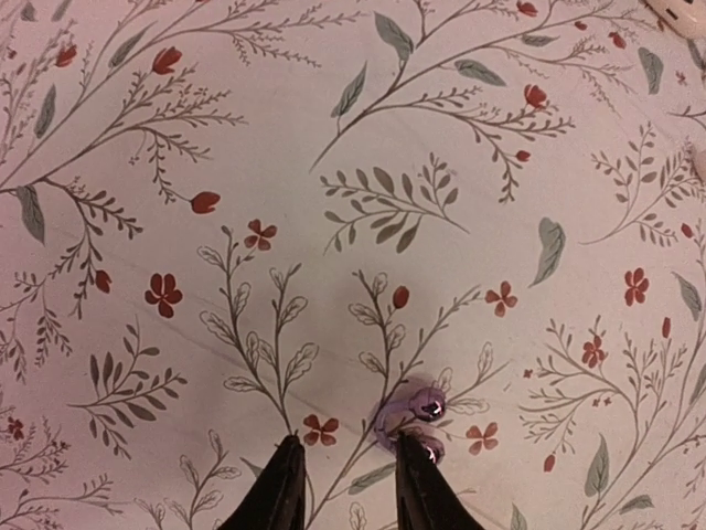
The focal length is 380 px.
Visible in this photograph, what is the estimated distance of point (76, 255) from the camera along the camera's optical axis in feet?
0.447

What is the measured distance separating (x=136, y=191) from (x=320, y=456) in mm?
129

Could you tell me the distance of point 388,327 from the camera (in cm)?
13.2

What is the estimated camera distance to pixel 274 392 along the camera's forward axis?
0.131 metres

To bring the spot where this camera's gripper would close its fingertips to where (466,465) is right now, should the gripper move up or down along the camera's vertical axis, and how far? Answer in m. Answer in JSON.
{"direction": "down", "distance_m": 0.029}

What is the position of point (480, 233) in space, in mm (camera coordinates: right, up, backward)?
(49, 10, -135)

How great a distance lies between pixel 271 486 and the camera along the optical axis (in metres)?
0.067

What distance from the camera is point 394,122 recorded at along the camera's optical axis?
0.454 ft

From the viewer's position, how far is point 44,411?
0.430 ft

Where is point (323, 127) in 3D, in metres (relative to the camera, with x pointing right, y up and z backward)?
(-0.010, 0.051, -0.138)

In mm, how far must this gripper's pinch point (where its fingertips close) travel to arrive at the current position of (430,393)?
47

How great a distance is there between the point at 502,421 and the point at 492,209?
0.082m

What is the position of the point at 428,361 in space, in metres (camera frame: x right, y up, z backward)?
(0.029, -0.037, -0.131)

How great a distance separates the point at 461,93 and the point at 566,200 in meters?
0.061

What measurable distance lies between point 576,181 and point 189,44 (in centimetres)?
18.1

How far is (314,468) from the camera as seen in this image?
0.422 feet

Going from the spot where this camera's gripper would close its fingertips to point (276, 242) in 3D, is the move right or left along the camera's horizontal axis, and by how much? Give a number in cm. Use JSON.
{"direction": "left", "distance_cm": 2.7}

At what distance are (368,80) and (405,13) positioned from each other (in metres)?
0.041

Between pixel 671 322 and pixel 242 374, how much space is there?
191 mm

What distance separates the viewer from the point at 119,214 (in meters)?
0.137

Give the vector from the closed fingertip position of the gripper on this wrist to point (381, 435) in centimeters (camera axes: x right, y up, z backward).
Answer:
(1.1, -1.3, -3.6)

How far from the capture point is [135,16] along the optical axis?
146 millimetres
